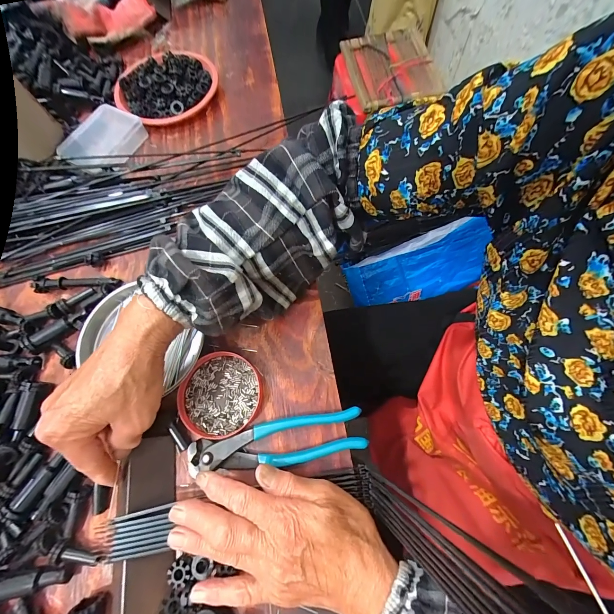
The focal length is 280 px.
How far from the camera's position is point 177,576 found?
228mm

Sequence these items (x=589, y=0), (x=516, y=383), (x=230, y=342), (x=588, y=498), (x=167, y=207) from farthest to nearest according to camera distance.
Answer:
(x=589, y=0)
(x=167, y=207)
(x=230, y=342)
(x=516, y=383)
(x=588, y=498)

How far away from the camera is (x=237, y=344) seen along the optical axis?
0.30 metres

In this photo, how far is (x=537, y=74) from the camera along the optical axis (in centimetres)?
14.7

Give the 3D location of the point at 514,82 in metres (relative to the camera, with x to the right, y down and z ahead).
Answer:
(0.119, -0.128, 0.157)

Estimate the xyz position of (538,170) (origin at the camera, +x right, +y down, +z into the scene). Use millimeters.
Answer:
(133, -78, 158)

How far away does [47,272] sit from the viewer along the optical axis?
1.111 ft

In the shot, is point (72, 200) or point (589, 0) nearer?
point (72, 200)

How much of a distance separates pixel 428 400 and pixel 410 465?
0.358 ft

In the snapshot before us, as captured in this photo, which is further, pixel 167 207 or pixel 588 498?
pixel 167 207

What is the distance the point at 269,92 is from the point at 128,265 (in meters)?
0.33

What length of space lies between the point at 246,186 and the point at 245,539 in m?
0.27

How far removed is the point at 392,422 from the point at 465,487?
0.16 meters

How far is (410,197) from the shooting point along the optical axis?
0.20 metres

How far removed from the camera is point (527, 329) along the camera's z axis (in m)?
0.21

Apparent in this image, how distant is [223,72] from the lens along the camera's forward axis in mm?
448

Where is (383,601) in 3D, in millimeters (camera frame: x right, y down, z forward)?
(52, 200, 187)

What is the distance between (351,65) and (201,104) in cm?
60.6

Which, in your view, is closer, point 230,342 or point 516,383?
point 516,383

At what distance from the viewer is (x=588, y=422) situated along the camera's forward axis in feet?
0.58

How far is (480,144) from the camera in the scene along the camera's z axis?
0.16 meters

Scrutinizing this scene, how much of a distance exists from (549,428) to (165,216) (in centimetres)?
43.4

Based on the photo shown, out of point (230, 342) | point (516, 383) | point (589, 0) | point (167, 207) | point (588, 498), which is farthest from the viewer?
point (589, 0)
